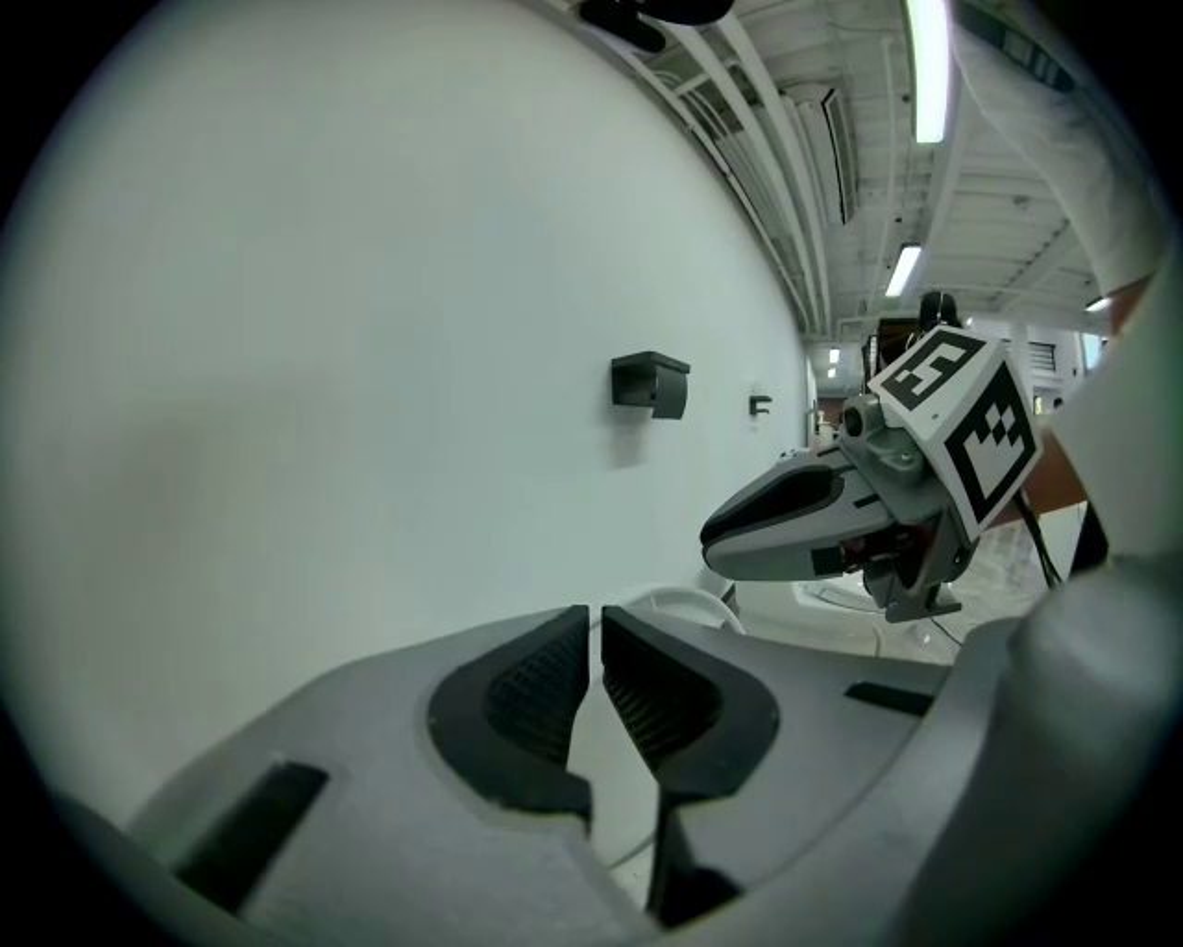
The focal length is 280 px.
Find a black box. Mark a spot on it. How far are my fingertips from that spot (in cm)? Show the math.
Where the fingertips would meet: pixel (608, 600), depth: about 11.0 cm
Black box: pixel (651, 383), depth: about 53.5 cm
Ahead = object depth - fingertip depth = 53.5 - 11.0 = 42.5 cm
Right of the fingertips: about 11.5 cm
Down from the fingertips: about -22.9 cm
Straight-line distance = sqrt(ahead^2 + right^2 + down^2) = sqrt(42.5^2 + 11.5^2 + (-22.9)^2) = 49.6 cm
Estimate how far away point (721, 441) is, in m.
1.067
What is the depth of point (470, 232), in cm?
34.0
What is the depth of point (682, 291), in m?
0.793
